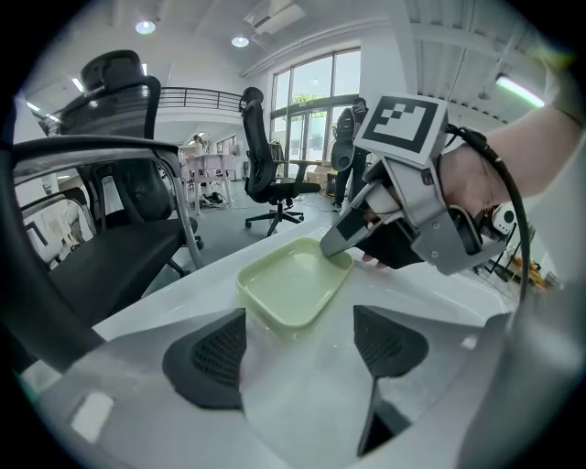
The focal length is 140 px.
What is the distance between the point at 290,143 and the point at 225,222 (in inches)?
157.53

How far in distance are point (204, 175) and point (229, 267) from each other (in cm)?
187.7

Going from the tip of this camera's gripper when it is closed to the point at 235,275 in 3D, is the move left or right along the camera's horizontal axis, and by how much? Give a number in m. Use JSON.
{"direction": "left", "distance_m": 0.074}

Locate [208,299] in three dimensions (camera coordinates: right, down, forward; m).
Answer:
(-0.083, 0.058, 0.111)

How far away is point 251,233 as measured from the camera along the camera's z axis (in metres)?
1.192

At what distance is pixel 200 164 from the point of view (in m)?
1.363

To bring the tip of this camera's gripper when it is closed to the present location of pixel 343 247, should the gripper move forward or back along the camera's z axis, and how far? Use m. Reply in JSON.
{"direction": "forward", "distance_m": 0.027}

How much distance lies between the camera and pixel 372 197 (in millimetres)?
105

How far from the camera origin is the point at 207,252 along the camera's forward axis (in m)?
0.889

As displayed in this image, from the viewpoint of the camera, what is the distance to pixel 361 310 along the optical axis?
0.256 feet

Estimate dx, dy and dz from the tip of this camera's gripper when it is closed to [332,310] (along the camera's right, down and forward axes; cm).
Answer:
(2.4, 1.2, 0.3)

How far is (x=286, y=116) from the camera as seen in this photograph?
3.616 meters

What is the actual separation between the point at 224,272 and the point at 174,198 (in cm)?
26.5

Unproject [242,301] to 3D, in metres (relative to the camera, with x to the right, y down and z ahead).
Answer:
(-0.050, 0.059, 0.115)

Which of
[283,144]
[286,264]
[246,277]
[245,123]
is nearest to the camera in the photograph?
[246,277]

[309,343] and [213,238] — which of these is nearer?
[309,343]

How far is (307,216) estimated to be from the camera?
5.620 feet

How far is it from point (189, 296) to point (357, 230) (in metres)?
0.171

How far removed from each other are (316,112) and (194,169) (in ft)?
12.204

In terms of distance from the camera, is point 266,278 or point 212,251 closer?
point 266,278

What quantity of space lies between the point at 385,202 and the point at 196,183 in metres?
1.903

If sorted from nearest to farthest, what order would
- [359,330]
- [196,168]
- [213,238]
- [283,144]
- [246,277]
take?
[359,330]
[246,277]
[213,238]
[196,168]
[283,144]

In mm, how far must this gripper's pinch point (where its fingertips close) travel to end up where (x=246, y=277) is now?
66

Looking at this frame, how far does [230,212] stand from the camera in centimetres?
165.6

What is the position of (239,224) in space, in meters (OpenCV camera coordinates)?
(-0.577, -0.131, 1.330)

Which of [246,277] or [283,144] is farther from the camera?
[283,144]

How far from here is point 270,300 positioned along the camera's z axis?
0.120m
